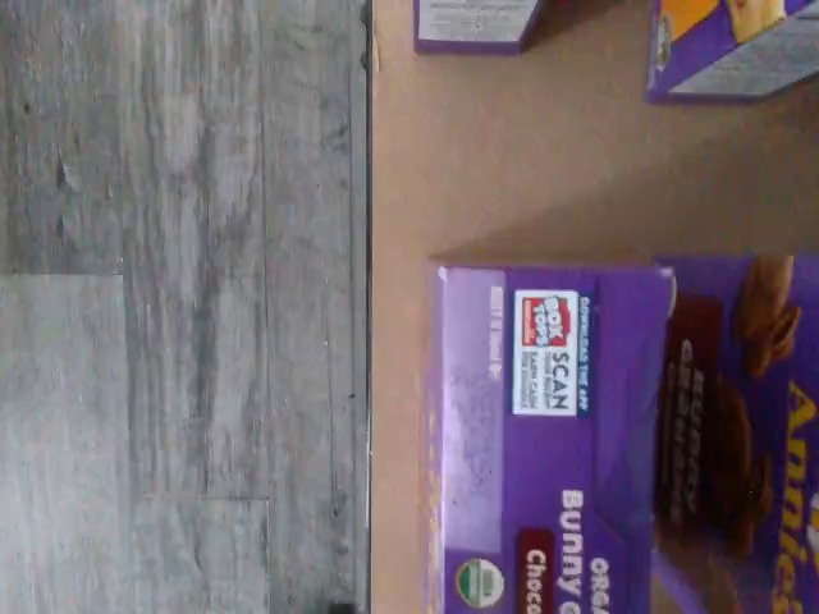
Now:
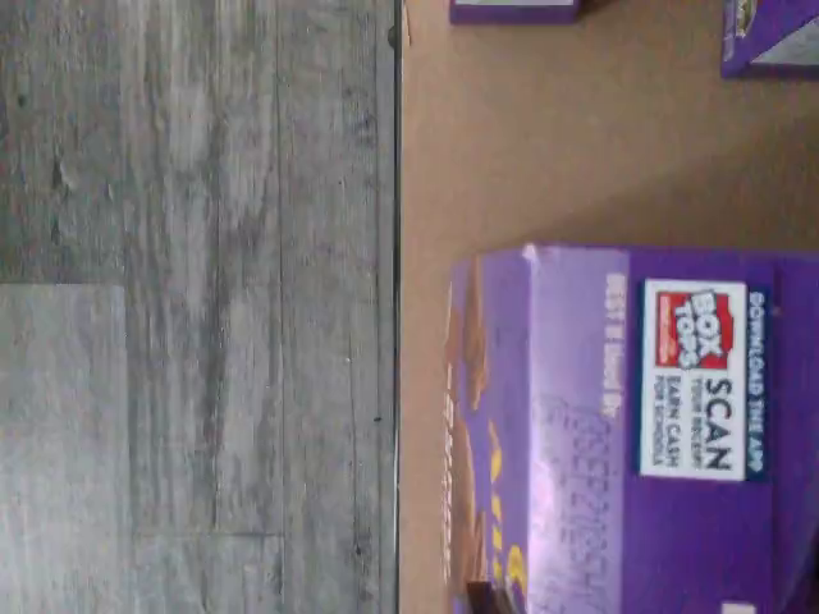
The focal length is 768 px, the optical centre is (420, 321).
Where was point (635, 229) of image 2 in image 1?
[573, 232]
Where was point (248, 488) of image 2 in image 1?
[237, 457]
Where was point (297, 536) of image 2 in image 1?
[280, 499]
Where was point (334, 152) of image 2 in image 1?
[313, 158]
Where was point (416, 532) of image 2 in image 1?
[386, 492]
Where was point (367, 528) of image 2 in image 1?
[343, 492]
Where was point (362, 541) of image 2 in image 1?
[339, 503]
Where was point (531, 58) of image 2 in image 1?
[485, 83]
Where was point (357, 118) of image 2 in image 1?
[333, 127]
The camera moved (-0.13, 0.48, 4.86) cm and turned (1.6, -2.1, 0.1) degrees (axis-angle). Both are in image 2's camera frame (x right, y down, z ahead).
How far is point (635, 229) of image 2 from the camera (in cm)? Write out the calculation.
Match in image 1: (573, 232)
Lens distortion: small
Without the rotation = (573, 232) rotated by (-1.6, 2.1, -0.1) degrees = (602, 253)
Shift in x = 602 - 635 = -33 px
Pixels from centre = 602 - 420 = 182 px
Depth = (focal length * move right - pixels from centre * move ahead) / shift = (768 * (-0.13) - 182 * 4.86) / (-33) = (-99.84 - 884.52) / (-33) = -984.36 / (-33) = 29.8 cm
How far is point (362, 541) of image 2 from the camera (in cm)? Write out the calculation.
Match in image 1: (339, 503)
Lens distortion: small
Without the rotation = (339, 503) rotated by (-1.6, 2.1, -0.1) degrees = (367, 525)
Shift in y = 525 - 541 = -16 px
Pixels from centre = 525 - 321 = 204 px
Depth = (focal length * move down - pixels from centre * move ahead) / shift = (768 * 0.48 - 204 * 4.86) / (-16) = (368.64 - 991.44) / (-16) = -622.8 / (-16) = 38.9 cm
